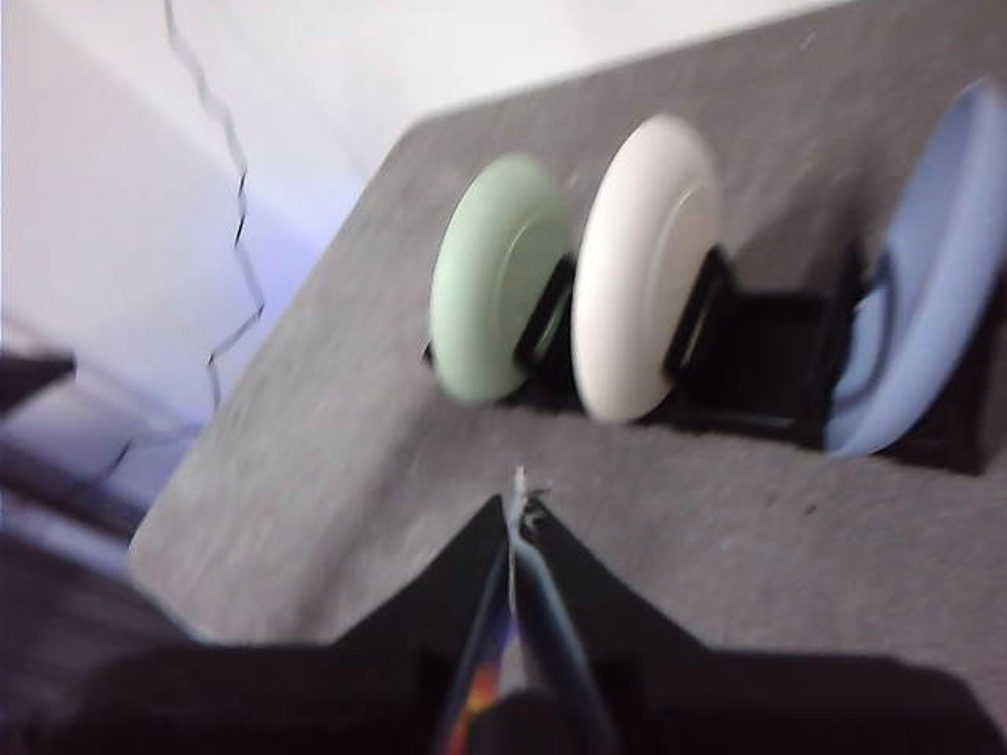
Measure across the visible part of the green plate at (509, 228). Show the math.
Actual size ≈ 18.9 cm
Opposite edges: (454, 398), (534, 161)
Apparent size = √((534 − 454)² + (398 − 161)²) = 250 px
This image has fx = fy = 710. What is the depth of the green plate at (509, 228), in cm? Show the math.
Depth = focal length × actual size / apparent size = 710 × 18.9 / 250 = 53.7 cm
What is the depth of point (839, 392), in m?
0.442
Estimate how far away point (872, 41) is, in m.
0.633
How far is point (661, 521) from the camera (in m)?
0.485
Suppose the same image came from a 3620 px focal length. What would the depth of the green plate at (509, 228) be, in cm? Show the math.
Depth = focal length × actual size / apparent size = 3620 × 18.9 / 250 = 273.7 cm
